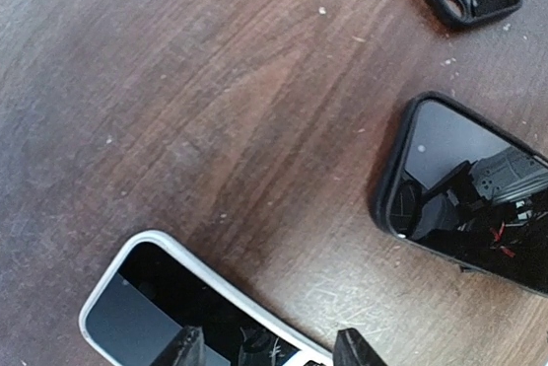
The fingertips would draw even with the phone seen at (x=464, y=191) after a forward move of 67mm.
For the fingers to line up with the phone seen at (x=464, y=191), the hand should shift 97mm right.
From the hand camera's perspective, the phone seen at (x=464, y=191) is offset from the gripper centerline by 18mm up.
